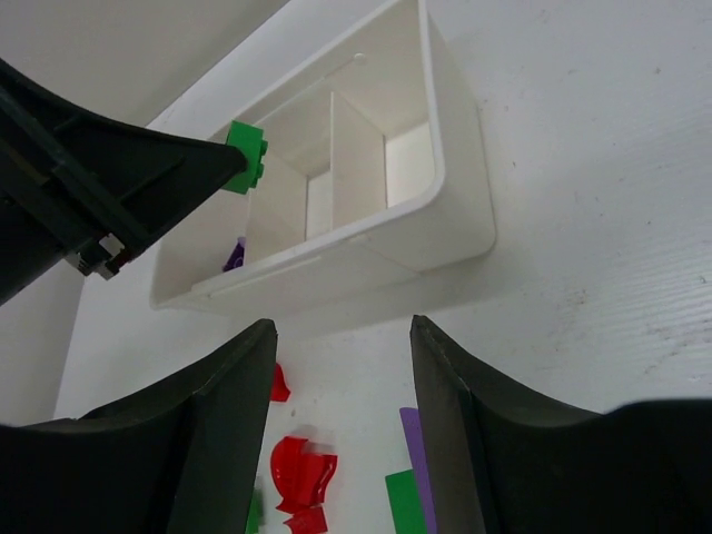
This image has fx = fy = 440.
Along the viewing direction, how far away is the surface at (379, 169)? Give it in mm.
Approximately 333 mm.

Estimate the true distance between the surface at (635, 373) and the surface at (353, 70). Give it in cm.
I'd say 24.3 cm.

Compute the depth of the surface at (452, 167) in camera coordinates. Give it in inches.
Estimated at 8.1 in.

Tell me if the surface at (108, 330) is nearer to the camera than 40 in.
Yes.

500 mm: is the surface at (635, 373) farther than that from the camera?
No.

